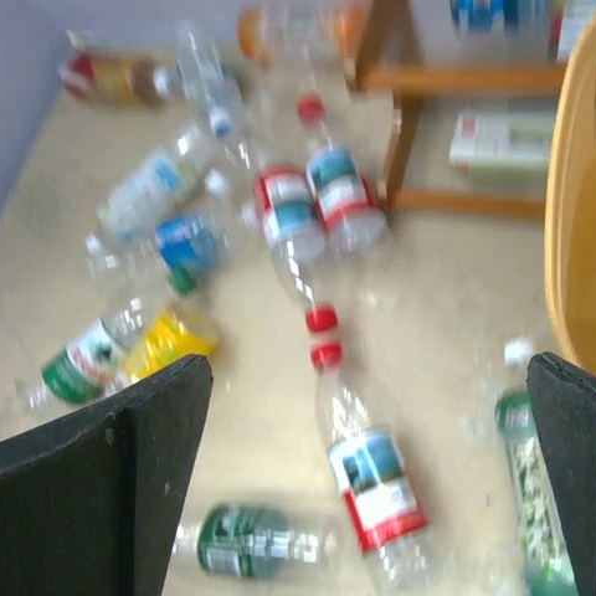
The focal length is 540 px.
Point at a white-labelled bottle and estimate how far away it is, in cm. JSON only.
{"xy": [384, 508], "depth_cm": 43.7}
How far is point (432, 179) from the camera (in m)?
0.585
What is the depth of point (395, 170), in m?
0.582
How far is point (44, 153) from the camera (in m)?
0.814
